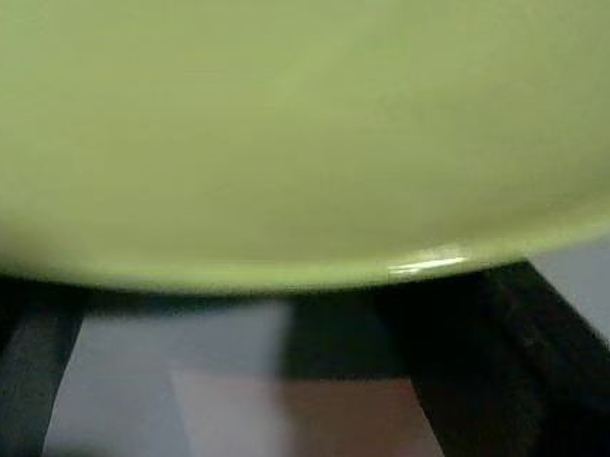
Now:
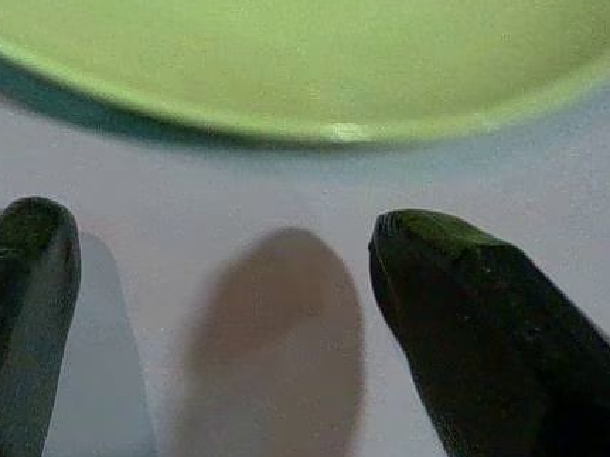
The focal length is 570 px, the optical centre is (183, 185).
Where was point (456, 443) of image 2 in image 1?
on the gripper
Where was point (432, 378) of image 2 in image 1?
on the gripper
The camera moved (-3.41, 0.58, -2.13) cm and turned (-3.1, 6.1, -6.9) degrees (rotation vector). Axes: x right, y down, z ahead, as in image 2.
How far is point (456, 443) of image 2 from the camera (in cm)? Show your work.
Same point in image 1: it moves with the camera, so can't triangulate
Depth by eye: about 7.4 cm
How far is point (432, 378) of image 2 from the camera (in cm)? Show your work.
Same point in image 1: it moves with the camera, so can't triangulate
Depth by eye: about 8.1 cm
